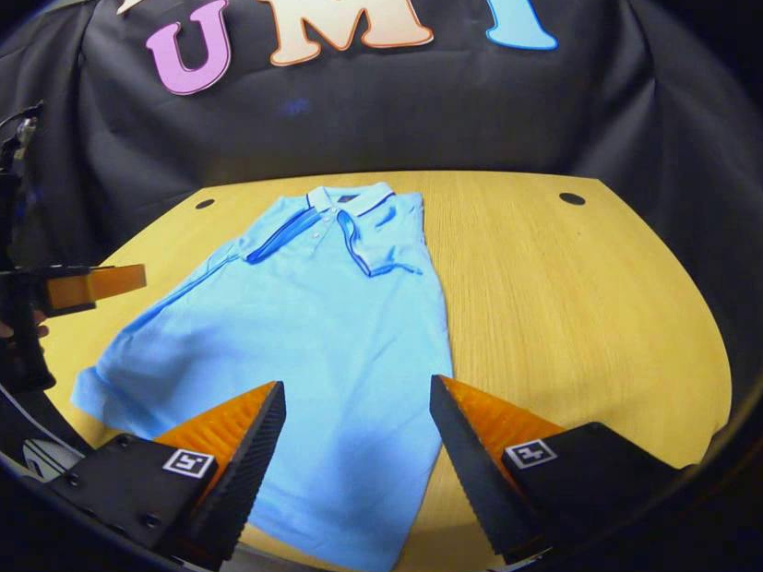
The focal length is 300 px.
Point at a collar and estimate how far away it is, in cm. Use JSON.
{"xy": [372, 194], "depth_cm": 53.7}
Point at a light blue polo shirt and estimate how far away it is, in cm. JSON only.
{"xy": [305, 309], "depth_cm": 31.3}
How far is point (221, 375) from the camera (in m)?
0.248
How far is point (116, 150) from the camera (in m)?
0.602
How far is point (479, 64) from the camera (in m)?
0.434
